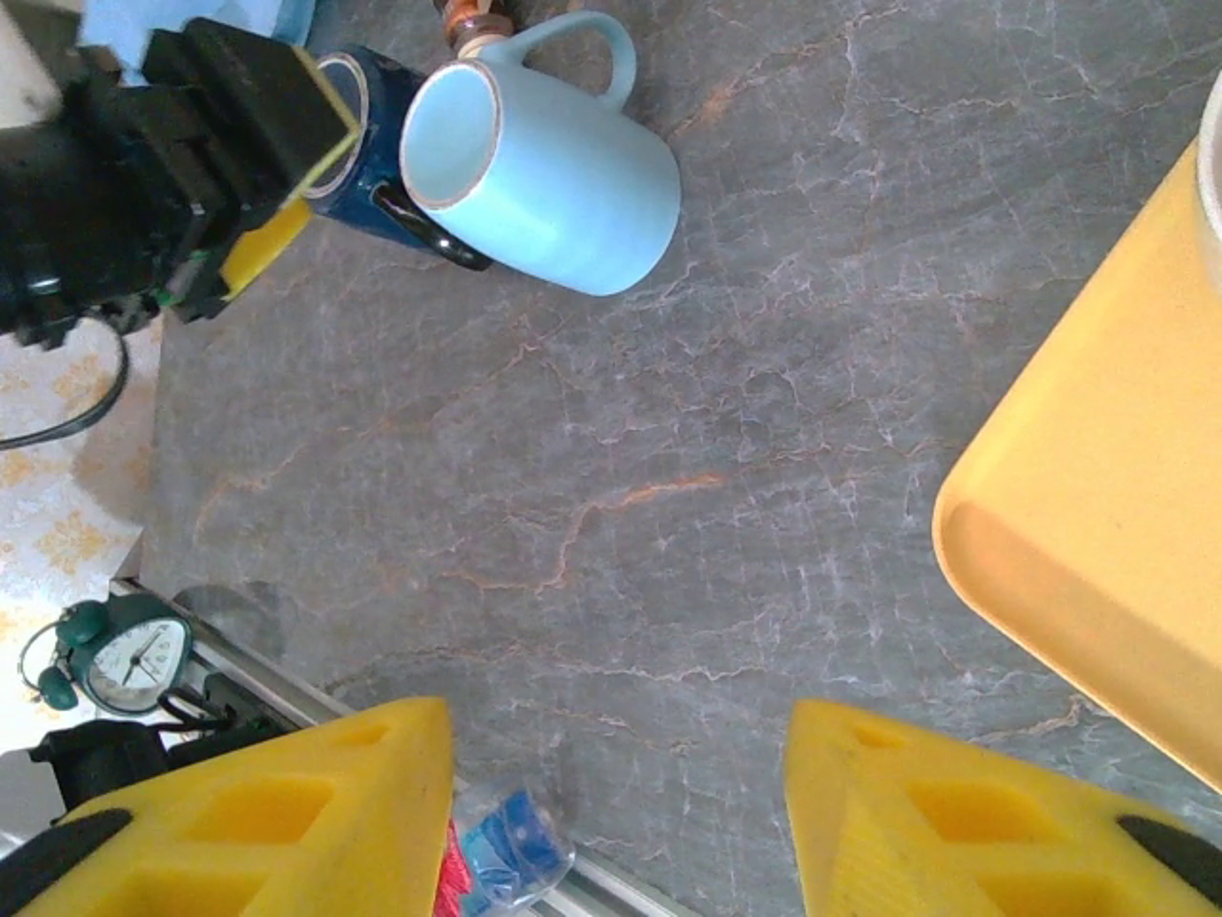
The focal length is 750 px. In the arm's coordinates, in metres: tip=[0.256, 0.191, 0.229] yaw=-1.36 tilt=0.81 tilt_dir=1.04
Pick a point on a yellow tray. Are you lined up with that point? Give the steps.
Yellow tray: at (1079, 511)
Going straight down, the gripper lands at: (984, 581)
Error right in the image: about 0.029 m
Error up in the image: about 0.025 m
Image right, in the arm's axes = (cos(yaw), sin(yaw)) = (cos(-1.36), sin(-1.36)) = (0.209, -0.978)
Image up, in the arm's axes = (-sin(yaw), cos(yaw)) = (0.978, 0.209)
Move = error right * image right + error up * image up = 0.029 * (0.209, -0.978) + 0.025 * (0.978, 0.209) = (0.031, -0.023) m
Goal = tip + move = (0.256, 0.191) + (0.031, -0.023) = (0.287, 0.168) m
Distance to move = sqrt(0.031^2 + (-0.023)^2) = 0.039 m
Lined up (within 0.02 m)? 0.039 >= 0.02, so no
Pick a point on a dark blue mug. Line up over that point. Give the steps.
Dark blue mug: at (358, 191)
Going straight down, the gripper lands at: (984, 581)
Error right in the image: about -0.254 m
Error up in the image: about 0.175 m
Image right, in the arm's axes = (cos(yaw), sin(yaw)) = (cos(-1.36), sin(-1.36)) = (0.209, -0.978)
Image up, in the arm's axes = (-sin(yaw), cos(yaw)) = (0.978, 0.209)
Move = error right * image right + error up * image up = -0.254 * (0.209, -0.978) + 0.175 * (0.978, 0.209) = (0.118, 0.285) m
Goal = tip + move = (0.256, 0.191) + (0.118, 0.285) = (0.374, 0.476) m
Distance to move = sqrt(0.118^2 + 0.285^2) = 0.308 m
Lined up before moving (within 0.02 m)? 0.308 >= 0.02, so no
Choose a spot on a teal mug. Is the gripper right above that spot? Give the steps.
Teal mug: at (531, 167)
Going straight down, the gripper lands at: (984, 581)
Error right in the image: about -0.131 m
Error up in the image: about 0.151 m
Image right, in the arm's axes = (cos(yaw), sin(yaw)) = (cos(-1.36), sin(-1.36)) = (0.209, -0.978)
Image up, in the arm's axes = (-sin(yaw), cos(yaw)) = (0.978, 0.209)
Move = error right * image right + error up * image up = -0.131 * (0.209, -0.978) + 0.151 * (0.978, 0.209) = (0.120, 0.160) m
Goal = tip + move = (0.256, 0.191) + (0.120, 0.160) = (0.376, 0.351) m
Distance to move = sqrt(0.120^2 + 0.160^2) = 0.200 m
Lined up (within 0.02 m)? 0.200 >= 0.02, so no
